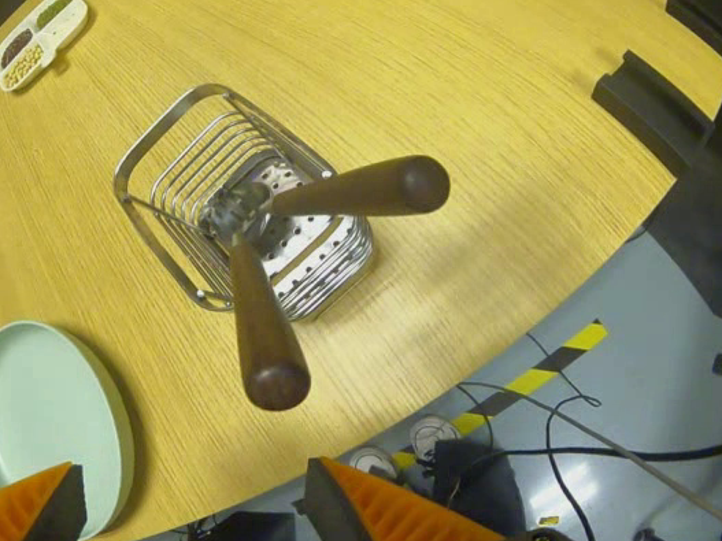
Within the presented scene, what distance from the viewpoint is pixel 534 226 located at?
0.227 meters

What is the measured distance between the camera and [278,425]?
236mm

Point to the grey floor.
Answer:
[625, 389]

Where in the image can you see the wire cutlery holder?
[187, 149]

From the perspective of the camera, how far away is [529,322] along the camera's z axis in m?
0.218

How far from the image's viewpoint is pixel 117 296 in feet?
0.916

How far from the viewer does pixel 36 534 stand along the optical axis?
0.230ft

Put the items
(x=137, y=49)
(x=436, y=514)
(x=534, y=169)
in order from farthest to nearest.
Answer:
(x=137, y=49)
(x=534, y=169)
(x=436, y=514)

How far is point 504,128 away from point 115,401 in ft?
0.992

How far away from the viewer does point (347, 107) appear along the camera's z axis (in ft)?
0.870

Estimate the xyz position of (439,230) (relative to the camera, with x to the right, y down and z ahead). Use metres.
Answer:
(0.043, -0.024, 0.238)

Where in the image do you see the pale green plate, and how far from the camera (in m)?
(36, 410), 0.269 m

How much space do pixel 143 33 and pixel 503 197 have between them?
0.352 meters

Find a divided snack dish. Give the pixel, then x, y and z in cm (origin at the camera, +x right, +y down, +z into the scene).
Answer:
(39,39), at (-34.4, -33.8, 36.8)

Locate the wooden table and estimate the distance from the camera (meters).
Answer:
(406, 19), 0.268 meters

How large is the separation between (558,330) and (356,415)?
73.3 cm

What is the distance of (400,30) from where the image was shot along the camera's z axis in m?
0.268

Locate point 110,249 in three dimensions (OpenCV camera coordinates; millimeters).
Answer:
(-179, -19, 288)

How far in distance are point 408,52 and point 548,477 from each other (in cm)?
90.0

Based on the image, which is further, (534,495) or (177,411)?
(534,495)

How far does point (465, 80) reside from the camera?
0.251m

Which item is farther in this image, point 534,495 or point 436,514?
point 534,495
